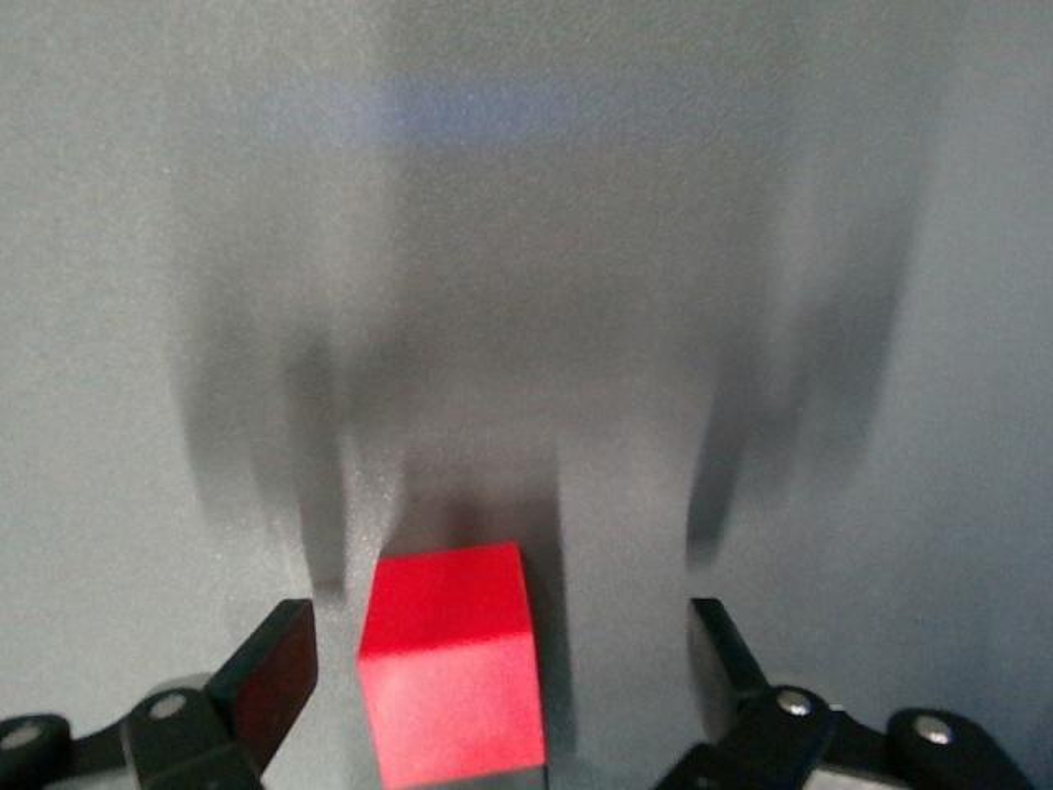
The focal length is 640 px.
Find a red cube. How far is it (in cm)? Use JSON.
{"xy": [448, 654], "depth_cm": 12.3}
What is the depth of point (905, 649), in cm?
18.1
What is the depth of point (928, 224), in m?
0.139
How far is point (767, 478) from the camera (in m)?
0.156
